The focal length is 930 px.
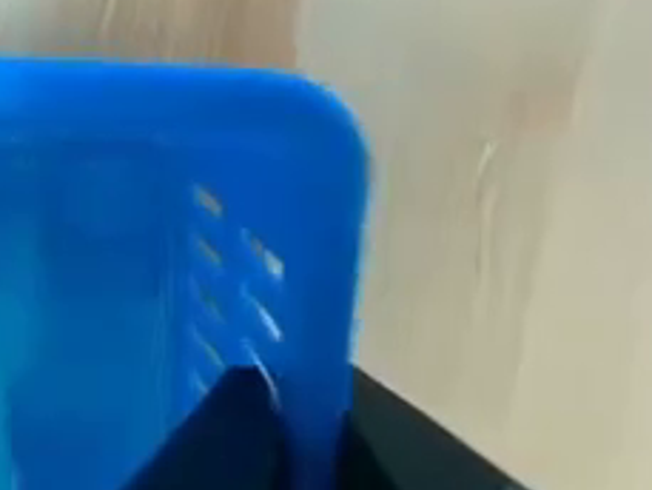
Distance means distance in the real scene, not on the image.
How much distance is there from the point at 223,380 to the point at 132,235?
0.043 m

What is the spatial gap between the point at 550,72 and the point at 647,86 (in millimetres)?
16

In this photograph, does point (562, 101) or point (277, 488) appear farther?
point (562, 101)

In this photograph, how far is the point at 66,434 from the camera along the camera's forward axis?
0.146 meters

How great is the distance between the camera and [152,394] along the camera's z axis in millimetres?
148

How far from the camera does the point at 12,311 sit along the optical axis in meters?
0.138

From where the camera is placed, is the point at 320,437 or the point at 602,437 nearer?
the point at 320,437

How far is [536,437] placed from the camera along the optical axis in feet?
0.540

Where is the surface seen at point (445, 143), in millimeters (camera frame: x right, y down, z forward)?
(18, -16, 147)

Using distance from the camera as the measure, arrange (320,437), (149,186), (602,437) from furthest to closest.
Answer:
(602,437), (149,186), (320,437)

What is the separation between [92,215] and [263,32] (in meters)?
0.037

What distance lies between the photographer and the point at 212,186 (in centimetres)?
13.0

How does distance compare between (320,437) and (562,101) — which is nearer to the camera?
(320,437)

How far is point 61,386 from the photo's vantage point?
0.471 feet

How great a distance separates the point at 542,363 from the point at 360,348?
31 mm

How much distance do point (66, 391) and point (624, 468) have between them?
9.8cm

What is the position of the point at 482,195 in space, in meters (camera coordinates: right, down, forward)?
(0.024, -0.008, 0.150)

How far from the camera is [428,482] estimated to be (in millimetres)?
76

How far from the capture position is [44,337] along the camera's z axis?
5.52 inches

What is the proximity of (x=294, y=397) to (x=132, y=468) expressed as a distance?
0.071 m

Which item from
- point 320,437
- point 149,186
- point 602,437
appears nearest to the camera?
point 320,437

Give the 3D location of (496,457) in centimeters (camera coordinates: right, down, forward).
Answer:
(2.9, 3.7, 16.4)

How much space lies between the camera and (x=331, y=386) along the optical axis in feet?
0.294
